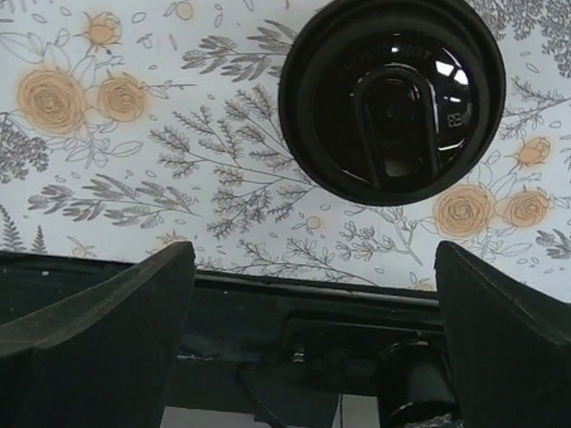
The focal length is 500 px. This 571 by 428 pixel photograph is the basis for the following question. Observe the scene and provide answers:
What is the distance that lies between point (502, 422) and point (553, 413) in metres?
0.024

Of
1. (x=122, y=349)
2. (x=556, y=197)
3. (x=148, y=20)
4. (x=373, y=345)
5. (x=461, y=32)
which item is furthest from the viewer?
(x=373, y=345)

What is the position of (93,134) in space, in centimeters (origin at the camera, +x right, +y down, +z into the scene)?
(-11.5, -4.8, 30.3)

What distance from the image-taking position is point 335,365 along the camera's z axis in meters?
0.376

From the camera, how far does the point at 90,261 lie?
0.349m

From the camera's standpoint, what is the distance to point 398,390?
31.9cm

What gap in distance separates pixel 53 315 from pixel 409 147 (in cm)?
13.3

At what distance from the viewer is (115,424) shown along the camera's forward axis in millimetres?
98

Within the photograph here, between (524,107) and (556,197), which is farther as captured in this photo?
(556,197)

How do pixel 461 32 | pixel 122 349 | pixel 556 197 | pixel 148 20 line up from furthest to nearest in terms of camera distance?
pixel 556 197, pixel 148 20, pixel 461 32, pixel 122 349

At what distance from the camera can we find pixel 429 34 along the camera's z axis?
0.540 ft

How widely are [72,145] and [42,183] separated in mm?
35

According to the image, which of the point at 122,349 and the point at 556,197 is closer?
the point at 122,349

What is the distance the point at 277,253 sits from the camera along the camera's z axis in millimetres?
336

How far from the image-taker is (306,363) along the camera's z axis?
376mm

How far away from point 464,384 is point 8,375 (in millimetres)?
99

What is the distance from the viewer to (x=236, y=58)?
0.909 ft

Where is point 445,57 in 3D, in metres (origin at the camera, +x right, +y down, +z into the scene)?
(0.056, -0.055, 0.168)

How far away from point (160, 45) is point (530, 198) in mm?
243

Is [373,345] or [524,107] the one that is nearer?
[524,107]

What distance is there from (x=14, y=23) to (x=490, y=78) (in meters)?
0.252

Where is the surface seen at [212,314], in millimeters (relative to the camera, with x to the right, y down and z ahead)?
(-52, 72, 364)

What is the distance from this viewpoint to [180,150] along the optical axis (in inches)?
12.01
